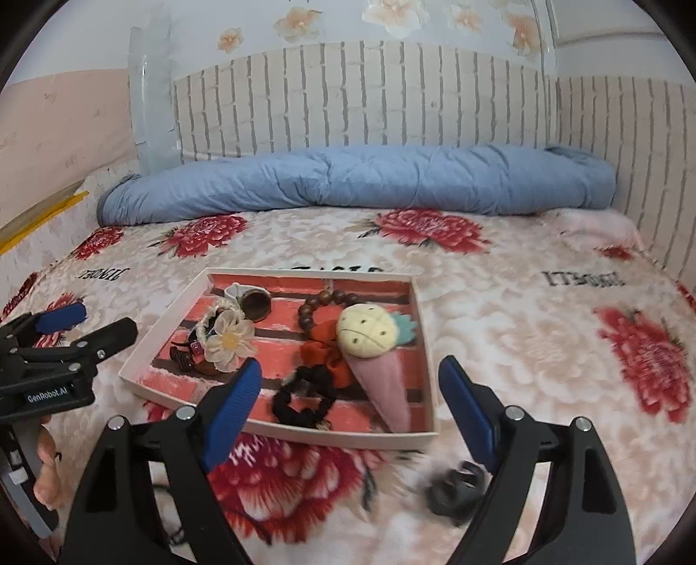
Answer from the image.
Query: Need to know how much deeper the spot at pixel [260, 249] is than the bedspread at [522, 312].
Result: 19.3 cm
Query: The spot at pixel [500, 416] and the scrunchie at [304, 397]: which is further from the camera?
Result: the scrunchie at [304, 397]
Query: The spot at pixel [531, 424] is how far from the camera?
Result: 6.1 cm
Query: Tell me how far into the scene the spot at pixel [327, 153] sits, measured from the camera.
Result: 77.5 cm
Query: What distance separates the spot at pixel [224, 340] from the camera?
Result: 27.0 cm
